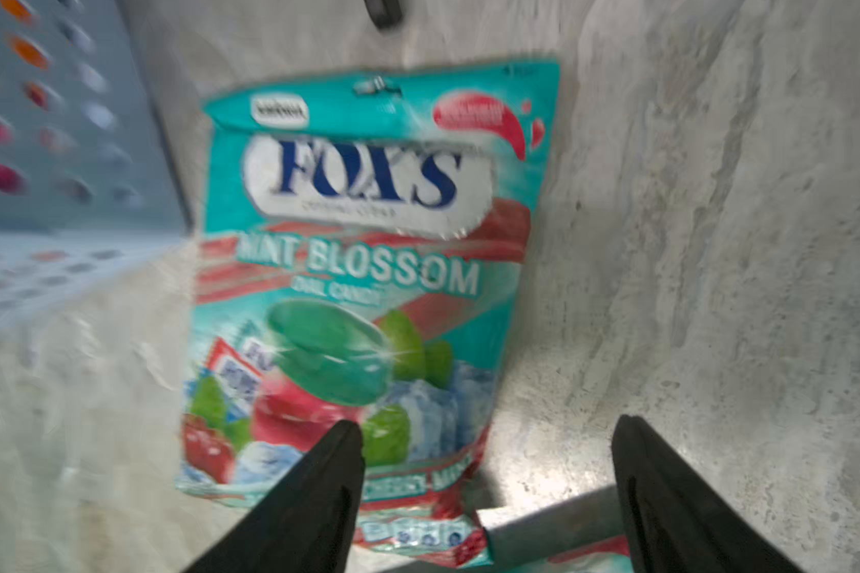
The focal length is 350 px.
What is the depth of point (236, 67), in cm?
15.0
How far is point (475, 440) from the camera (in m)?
0.13
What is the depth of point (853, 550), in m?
0.11
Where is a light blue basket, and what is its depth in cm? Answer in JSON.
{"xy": [83, 207], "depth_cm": 12.0}
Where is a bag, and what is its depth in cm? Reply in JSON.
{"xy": [377, 179], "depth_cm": 12.4}
